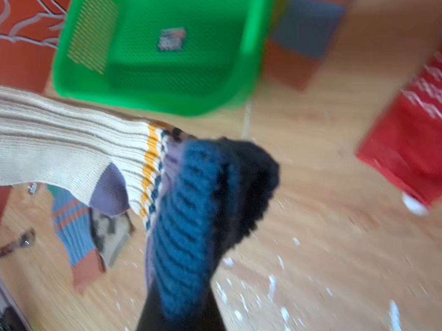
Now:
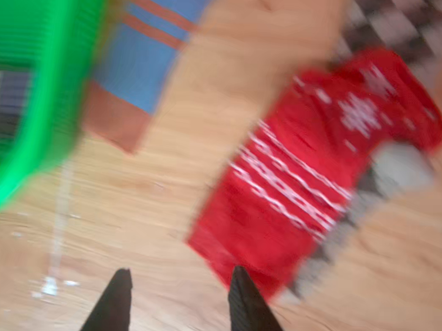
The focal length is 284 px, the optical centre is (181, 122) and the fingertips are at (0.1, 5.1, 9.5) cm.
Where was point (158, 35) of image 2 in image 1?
out of view
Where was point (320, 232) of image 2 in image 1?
out of view
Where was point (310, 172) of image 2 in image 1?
out of view
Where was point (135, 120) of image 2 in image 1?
[307, 65]
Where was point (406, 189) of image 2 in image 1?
out of view
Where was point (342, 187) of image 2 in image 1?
out of view
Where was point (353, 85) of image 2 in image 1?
out of view
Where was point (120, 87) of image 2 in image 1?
[293, 42]
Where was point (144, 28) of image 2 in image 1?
out of view
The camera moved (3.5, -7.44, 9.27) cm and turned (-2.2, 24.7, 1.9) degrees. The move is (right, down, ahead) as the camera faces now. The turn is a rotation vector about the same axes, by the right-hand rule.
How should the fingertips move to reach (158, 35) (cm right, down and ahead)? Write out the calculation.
Same point in image 1: out of view, so can't triangulate
Depth by eye: about 26.9 cm
Right of the camera: about -2.2 cm
Down from the camera: about -7.7 cm
From the fingertips = (right, down, depth) - fingertips = (-2.2, -7.7, 26.9) - (0.1, 5.1, 9.5) = (-2.3, -12.8, 17.4) cm
Between the fingers? no
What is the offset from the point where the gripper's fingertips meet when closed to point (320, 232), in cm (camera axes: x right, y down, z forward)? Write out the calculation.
Same point in image 1: out of view, so can't triangulate
Depth by eye: about 20.1 cm
Right of the camera: about 9.9 cm
Down from the camera: about 7.3 cm
From the fingertips = (right, down, depth) - fingertips = (9.9, 7.3, 20.1) - (0.1, 5.1, 9.5) = (9.8, 2.2, 10.6) cm
Between the fingers? no
